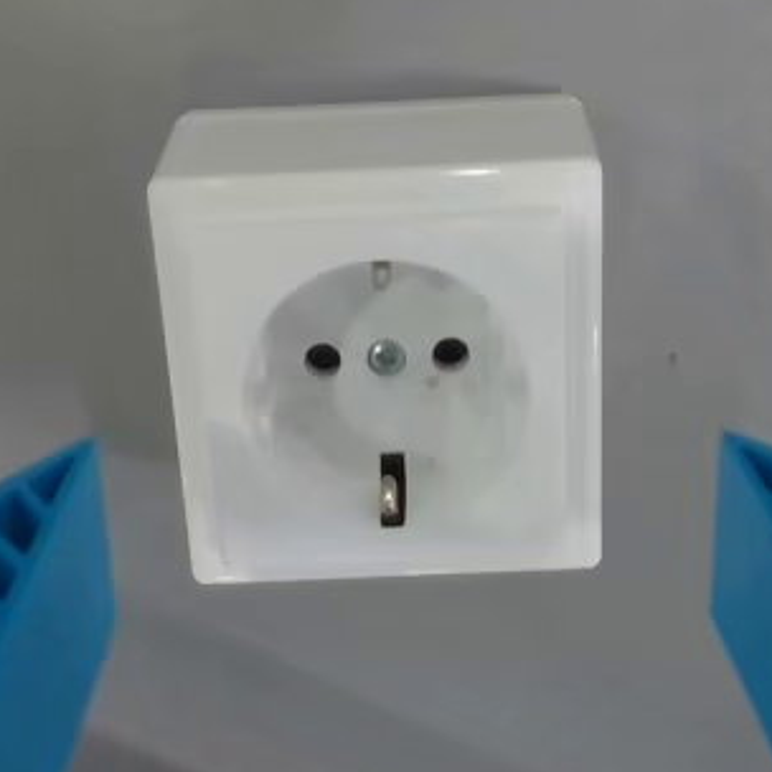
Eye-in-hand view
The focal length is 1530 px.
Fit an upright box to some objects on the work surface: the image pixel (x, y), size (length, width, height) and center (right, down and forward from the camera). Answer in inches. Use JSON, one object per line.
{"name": "white power socket", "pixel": [382, 323], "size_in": [2.4, 2.3, 2.0], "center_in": [0.0, -0.4, 9.2]}

